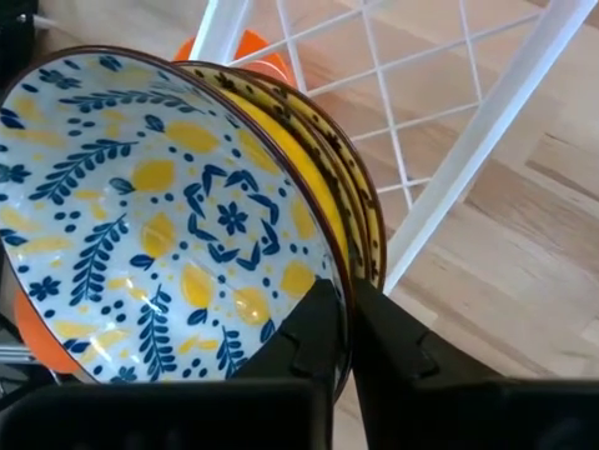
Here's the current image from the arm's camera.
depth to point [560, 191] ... 27 cm
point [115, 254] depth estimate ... 15 cm
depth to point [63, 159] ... 13 cm
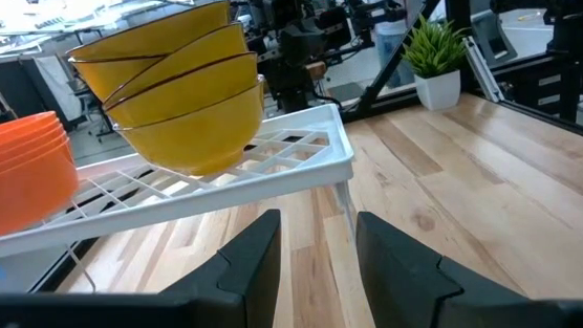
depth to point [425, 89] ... 69 cm
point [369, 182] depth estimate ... 49 cm
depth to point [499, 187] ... 39 cm
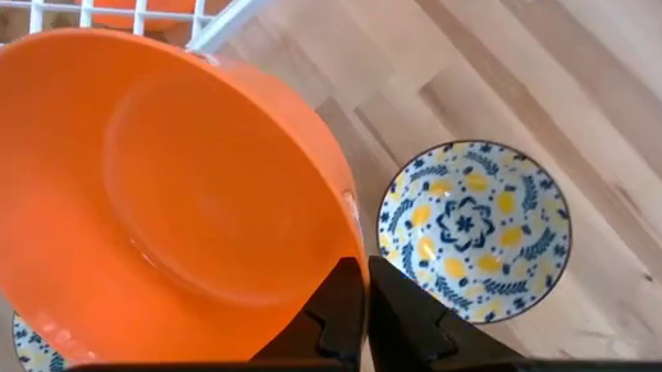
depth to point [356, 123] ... 34 cm
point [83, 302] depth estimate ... 14 cm
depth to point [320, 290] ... 8 cm
